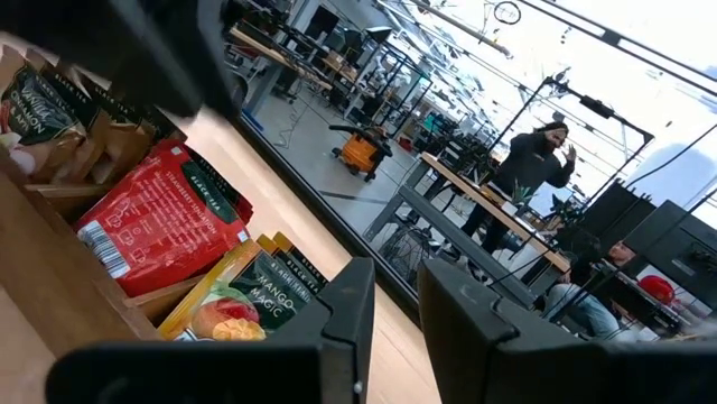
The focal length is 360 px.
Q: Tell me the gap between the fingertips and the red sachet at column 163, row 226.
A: Approximately 13.3 cm
